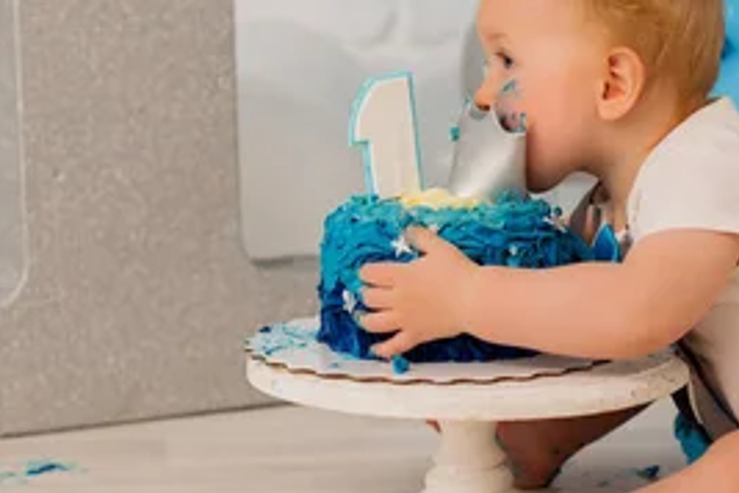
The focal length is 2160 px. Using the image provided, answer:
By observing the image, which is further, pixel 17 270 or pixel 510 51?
pixel 17 270

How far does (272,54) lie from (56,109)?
1.87 feet

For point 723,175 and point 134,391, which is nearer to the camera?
point 723,175

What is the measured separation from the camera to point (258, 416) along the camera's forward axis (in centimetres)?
224

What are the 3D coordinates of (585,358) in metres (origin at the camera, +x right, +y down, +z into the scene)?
(0.17, 0.09, 1.66)

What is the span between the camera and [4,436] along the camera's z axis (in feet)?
7.06

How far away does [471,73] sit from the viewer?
97.6 inches

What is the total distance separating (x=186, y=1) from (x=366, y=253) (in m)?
0.63

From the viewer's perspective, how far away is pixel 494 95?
5.64 ft

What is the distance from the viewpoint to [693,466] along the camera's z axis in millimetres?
1621

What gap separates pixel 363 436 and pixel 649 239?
61 centimetres

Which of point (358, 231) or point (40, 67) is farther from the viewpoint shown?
point (40, 67)

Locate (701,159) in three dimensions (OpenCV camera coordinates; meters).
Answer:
(0.25, -0.07, 1.64)

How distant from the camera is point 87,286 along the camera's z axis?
216 cm

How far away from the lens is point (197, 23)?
2.20 m

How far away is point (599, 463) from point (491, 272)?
466 millimetres

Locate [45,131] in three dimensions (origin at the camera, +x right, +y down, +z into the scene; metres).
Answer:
(-0.32, -0.11, 2.13)

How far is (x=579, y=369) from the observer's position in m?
1.63

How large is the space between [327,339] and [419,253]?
0.44 ft

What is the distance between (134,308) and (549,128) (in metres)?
0.62

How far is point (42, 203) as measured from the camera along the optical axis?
214 cm
